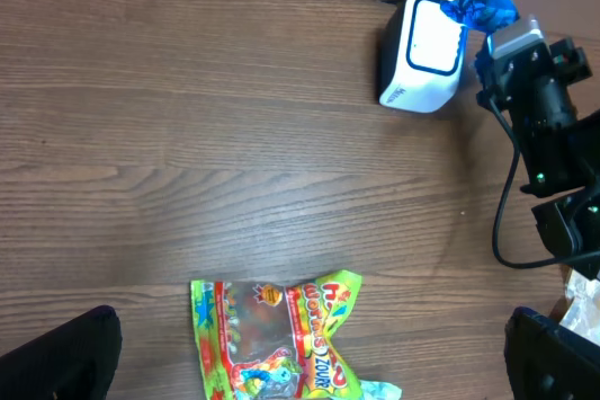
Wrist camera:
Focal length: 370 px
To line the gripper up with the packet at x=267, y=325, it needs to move 4.0 cm left.
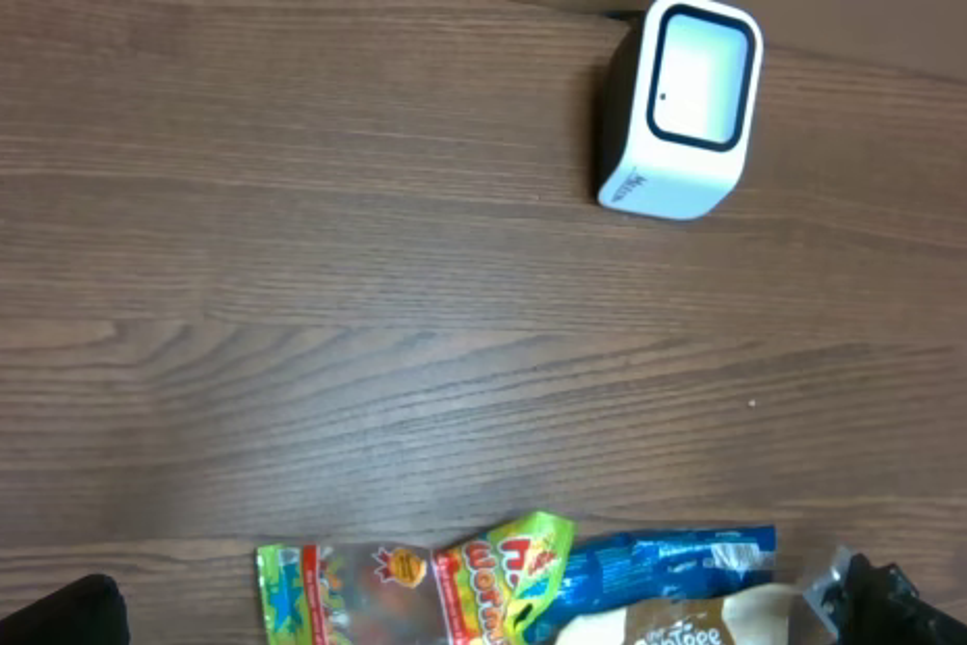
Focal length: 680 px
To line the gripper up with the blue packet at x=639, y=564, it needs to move 10.4 cm right.
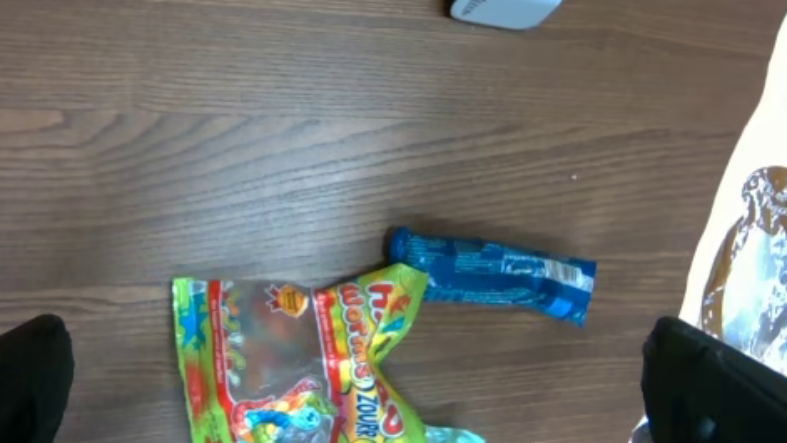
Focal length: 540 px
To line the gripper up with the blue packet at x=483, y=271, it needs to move 10.4 cm right.
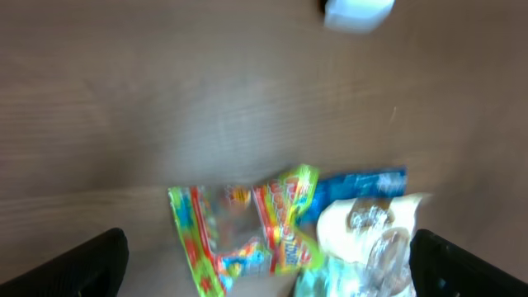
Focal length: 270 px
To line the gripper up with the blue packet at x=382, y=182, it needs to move 16.8 cm right.
